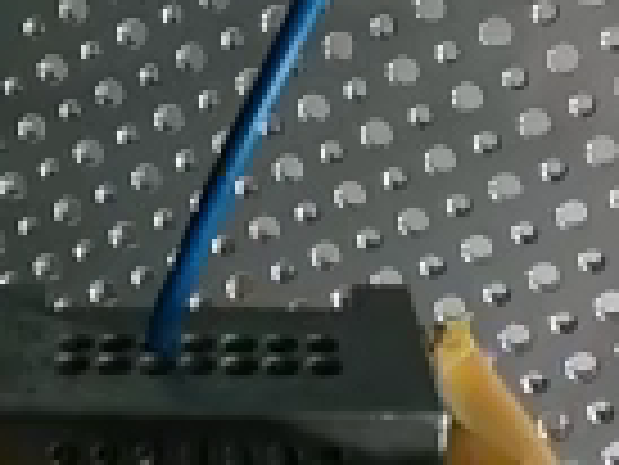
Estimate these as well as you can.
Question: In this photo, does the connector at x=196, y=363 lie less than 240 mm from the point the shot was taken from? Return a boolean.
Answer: True

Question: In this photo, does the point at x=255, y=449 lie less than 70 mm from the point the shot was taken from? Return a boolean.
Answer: False

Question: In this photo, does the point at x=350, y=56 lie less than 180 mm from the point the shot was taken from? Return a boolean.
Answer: False

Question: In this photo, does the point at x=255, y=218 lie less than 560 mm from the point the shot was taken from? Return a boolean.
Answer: True

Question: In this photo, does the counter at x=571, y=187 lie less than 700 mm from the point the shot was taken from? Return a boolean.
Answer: True

